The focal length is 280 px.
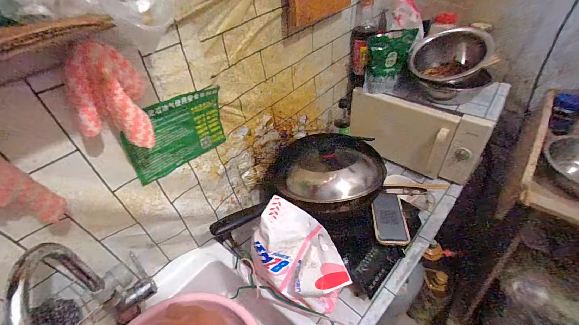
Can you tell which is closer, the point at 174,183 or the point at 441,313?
the point at 174,183

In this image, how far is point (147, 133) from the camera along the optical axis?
429mm

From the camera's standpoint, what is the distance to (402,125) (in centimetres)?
91.4

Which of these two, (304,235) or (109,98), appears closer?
(109,98)

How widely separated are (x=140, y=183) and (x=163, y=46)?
257 millimetres

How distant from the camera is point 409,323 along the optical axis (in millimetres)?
1212

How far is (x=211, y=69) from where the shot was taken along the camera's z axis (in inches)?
21.92

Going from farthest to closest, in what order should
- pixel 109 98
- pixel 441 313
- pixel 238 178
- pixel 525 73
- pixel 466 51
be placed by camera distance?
pixel 441 313 → pixel 525 73 → pixel 466 51 → pixel 238 178 → pixel 109 98

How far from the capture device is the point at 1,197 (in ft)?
1.160

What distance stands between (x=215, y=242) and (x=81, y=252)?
11.80 inches

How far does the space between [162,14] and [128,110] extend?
0.176 metres

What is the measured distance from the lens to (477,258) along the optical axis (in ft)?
3.136

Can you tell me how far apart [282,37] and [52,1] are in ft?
1.583

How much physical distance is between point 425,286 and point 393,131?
64.4 centimetres

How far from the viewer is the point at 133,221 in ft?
1.829

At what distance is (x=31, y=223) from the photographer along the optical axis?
0.439 meters

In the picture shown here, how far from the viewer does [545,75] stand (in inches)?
32.22

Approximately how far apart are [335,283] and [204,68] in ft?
1.592

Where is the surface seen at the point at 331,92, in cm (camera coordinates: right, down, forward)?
(14.0, -23.5, 93.0)

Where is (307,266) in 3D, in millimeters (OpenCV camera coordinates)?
(36, 213, 565)

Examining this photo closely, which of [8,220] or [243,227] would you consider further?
[243,227]

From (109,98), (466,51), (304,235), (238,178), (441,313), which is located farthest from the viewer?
(441,313)

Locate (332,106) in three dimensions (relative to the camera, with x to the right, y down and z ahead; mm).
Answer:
(148, -196, 958)
